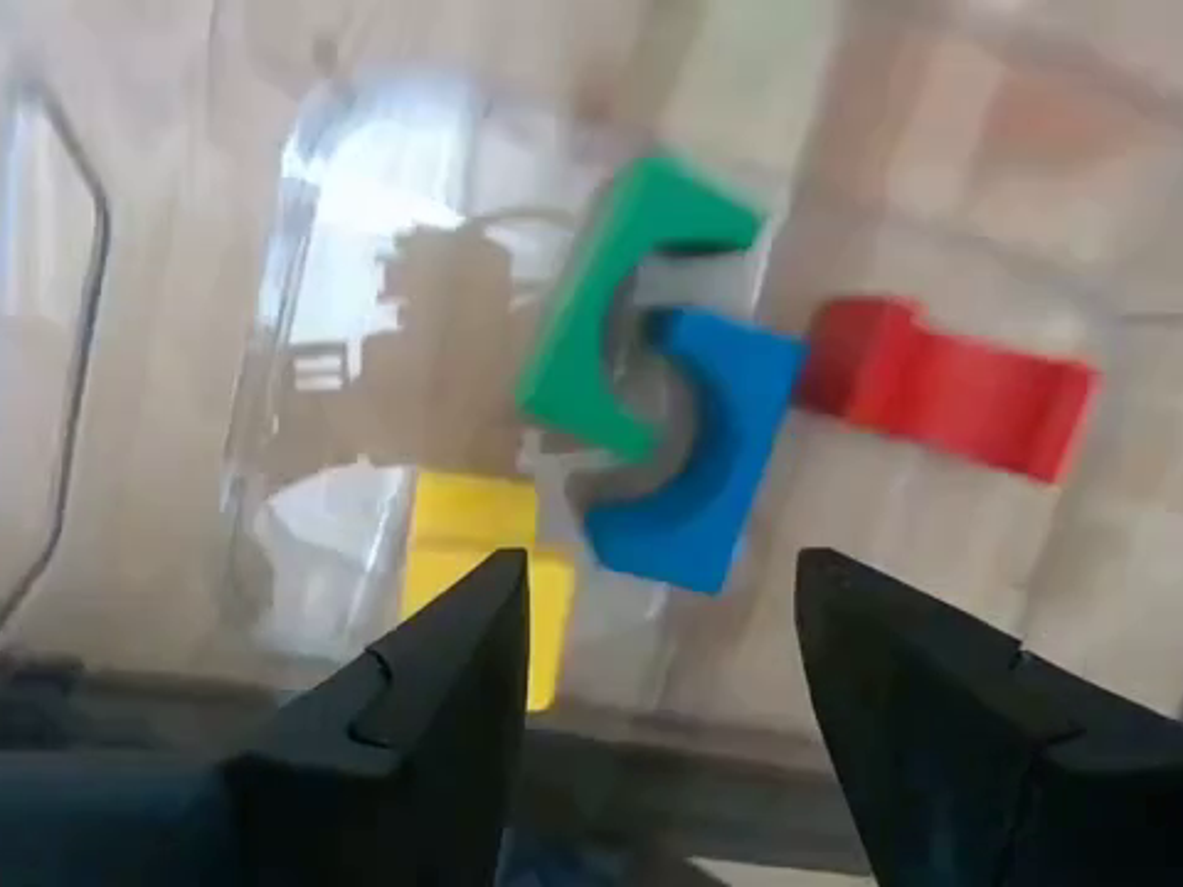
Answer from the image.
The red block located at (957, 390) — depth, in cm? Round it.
About 19 cm
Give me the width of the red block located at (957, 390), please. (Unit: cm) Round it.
About 3 cm
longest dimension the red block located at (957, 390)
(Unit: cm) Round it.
About 7 cm
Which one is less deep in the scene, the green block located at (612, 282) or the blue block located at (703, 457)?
The green block
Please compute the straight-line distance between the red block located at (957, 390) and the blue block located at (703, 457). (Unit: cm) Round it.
About 6 cm
